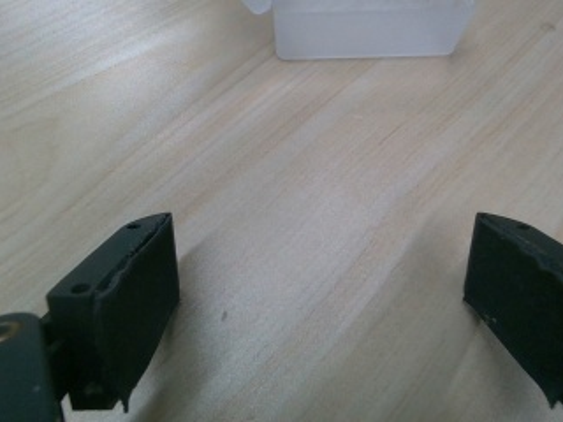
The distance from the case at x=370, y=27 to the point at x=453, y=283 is 9.4 cm.
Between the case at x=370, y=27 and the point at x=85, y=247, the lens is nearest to the point at x=85, y=247.
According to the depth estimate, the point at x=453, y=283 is 10.4 cm from the camera.
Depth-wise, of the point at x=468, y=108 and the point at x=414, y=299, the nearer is the point at x=414, y=299.
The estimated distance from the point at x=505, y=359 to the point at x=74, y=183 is 13.1 cm.
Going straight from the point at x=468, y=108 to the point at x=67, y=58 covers 15.3 cm.
